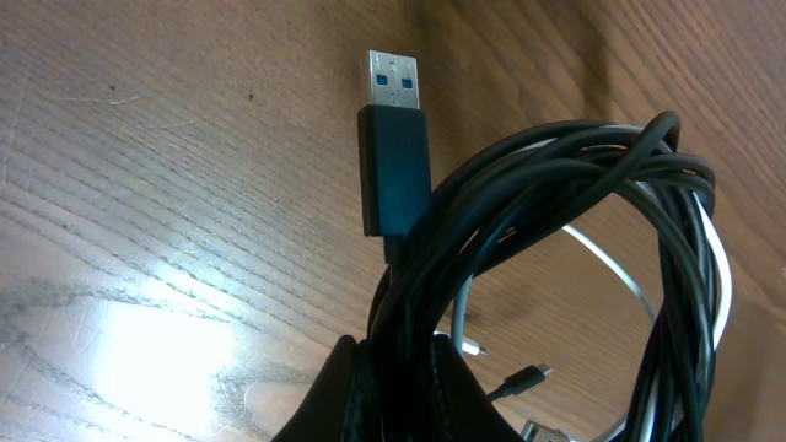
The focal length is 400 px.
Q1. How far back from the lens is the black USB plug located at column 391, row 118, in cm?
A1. 9.6 cm

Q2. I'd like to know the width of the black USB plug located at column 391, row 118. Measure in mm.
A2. 17 mm

